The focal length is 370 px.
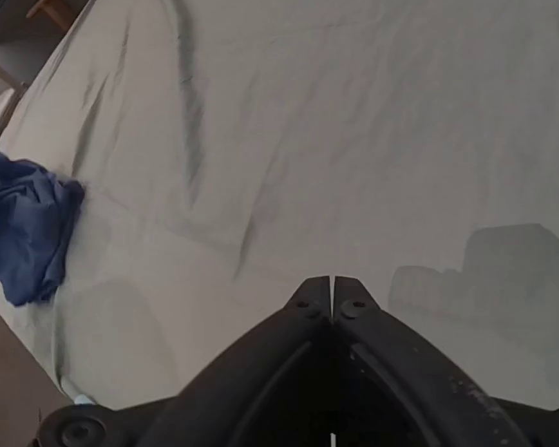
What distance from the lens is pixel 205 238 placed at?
27.7cm

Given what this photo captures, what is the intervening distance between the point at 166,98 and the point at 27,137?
47.5cm

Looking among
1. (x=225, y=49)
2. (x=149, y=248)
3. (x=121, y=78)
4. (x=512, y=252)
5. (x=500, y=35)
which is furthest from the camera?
(x=121, y=78)

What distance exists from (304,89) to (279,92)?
0.026 meters

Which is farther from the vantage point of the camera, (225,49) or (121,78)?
(121,78)

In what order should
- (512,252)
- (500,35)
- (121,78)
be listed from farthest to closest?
(121,78)
(500,35)
(512,252)

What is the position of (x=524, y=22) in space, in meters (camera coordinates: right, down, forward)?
(0.174, -0.135, 0.190)

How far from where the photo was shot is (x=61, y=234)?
1.273ft

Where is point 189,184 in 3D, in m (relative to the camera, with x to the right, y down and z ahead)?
(-0.077, -0.030, 0.307)

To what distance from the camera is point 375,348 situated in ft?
0.255

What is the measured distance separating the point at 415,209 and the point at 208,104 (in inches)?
8.95

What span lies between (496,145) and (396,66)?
0.100 metres

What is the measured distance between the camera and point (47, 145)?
0.543m

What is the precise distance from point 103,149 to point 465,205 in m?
0.403

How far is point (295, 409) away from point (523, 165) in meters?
0.174

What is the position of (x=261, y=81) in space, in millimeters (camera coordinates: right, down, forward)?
(-19, -125, 308)

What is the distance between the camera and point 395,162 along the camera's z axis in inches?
8.48

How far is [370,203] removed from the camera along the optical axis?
0.216 metres

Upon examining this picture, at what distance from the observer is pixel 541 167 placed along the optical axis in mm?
165

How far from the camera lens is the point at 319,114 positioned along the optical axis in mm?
261

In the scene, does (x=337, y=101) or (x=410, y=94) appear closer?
(x=410, y=94)

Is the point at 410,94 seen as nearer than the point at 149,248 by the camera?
Yes

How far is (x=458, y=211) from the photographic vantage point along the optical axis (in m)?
0.186
